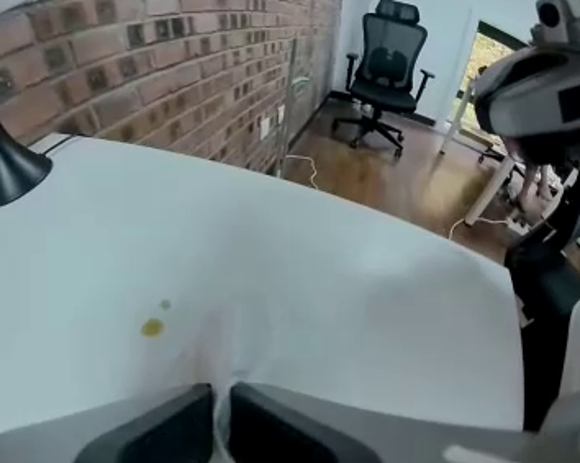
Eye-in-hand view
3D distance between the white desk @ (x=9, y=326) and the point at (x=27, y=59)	38.9 cm
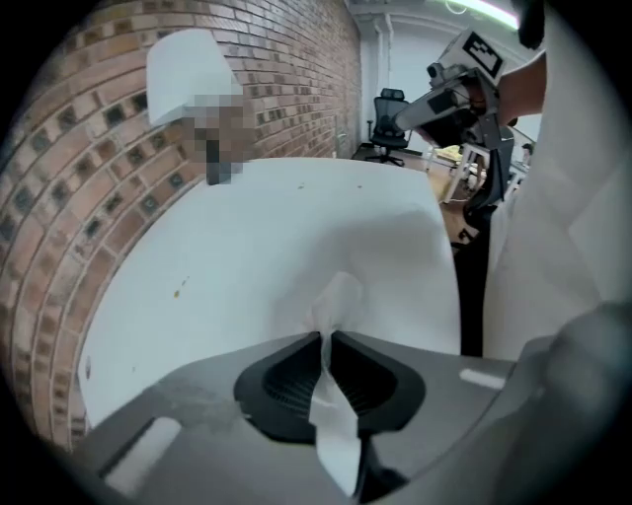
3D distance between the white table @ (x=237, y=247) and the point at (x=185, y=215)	21.4 cm
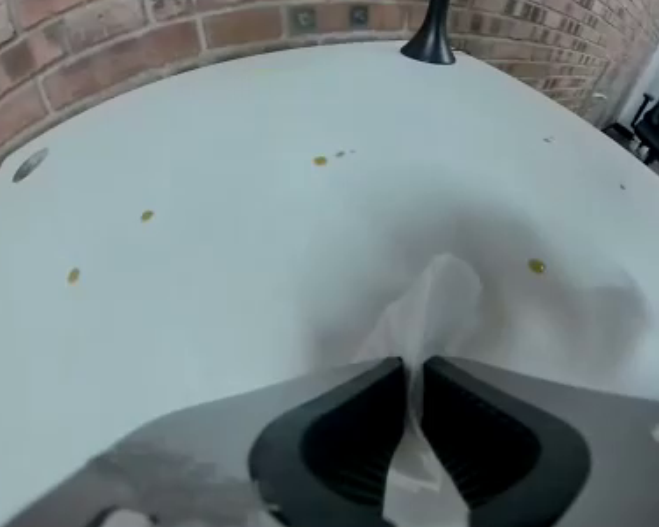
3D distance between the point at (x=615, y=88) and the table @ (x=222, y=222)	256.3 cm
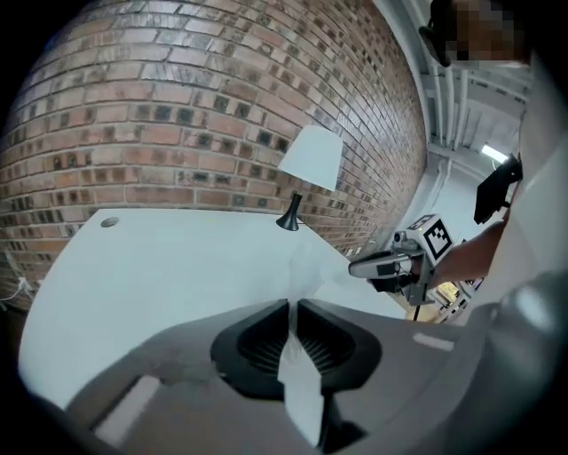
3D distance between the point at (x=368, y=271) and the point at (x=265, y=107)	54.9 cm
